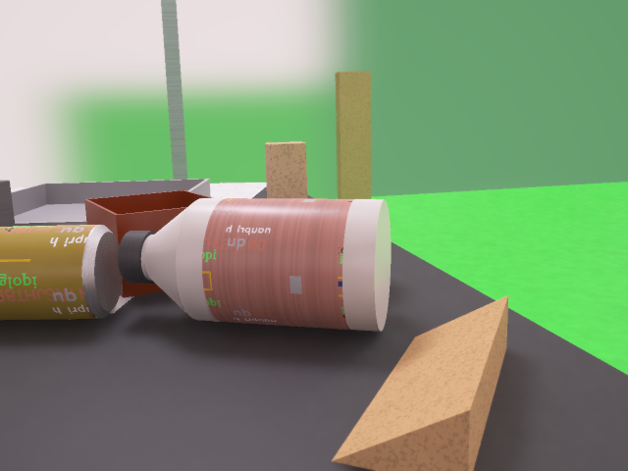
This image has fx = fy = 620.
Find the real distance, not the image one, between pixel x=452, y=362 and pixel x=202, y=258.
0.13 m

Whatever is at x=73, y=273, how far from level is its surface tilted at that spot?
77 deg

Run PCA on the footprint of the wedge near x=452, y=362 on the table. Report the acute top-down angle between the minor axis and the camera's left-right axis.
22 deg

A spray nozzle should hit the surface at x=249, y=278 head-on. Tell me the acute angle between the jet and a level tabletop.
1 deg

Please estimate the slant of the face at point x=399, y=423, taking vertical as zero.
59 deg

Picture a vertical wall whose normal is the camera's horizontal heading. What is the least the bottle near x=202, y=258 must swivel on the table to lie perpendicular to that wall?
76 deg

